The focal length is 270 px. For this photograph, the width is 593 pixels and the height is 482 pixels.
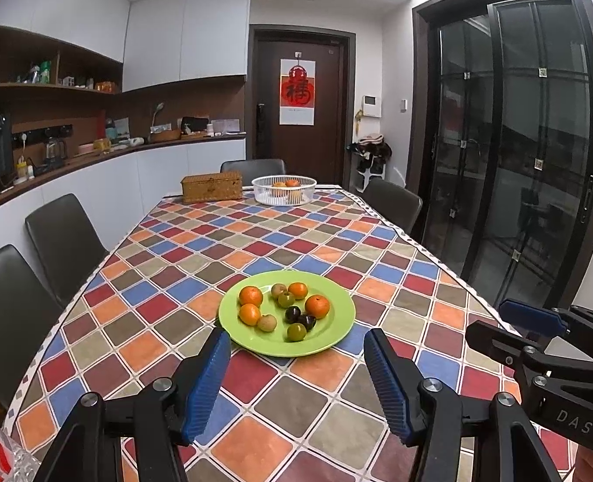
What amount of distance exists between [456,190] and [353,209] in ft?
3.694

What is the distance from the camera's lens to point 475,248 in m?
1.393

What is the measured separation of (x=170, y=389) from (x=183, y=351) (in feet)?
1.033

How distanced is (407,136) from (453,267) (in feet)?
3.549

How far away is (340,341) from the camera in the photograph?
37.4 cm

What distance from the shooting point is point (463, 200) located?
154.6 centimetres

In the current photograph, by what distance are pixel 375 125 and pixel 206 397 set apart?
2670 millimetres

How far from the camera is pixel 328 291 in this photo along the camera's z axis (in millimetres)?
470

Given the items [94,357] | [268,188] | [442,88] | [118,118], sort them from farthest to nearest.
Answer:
1. [118,118]
2. [442,88]
3. [268,188]
4. [94,357]

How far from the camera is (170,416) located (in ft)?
0.213

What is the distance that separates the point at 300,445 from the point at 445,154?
2027 mm

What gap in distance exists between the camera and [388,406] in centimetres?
8.0

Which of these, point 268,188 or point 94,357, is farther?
point 268,188

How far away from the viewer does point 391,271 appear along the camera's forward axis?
0.573 m

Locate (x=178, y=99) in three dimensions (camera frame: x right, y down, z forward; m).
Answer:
(-1.004, -1.241, 1.916)

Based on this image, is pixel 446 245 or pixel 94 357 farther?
pixel 446 245

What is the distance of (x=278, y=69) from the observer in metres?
2.157

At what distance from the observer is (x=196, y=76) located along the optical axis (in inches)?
64.78

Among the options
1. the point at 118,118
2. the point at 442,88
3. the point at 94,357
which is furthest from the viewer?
the point at 118,118

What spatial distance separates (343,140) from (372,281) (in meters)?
2.238

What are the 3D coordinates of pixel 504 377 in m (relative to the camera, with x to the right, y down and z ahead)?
(0.321, 0.199, 0.278)

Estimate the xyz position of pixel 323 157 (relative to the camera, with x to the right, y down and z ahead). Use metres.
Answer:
(0.268, -0.835, 2.594)

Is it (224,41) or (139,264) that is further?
(224,41)
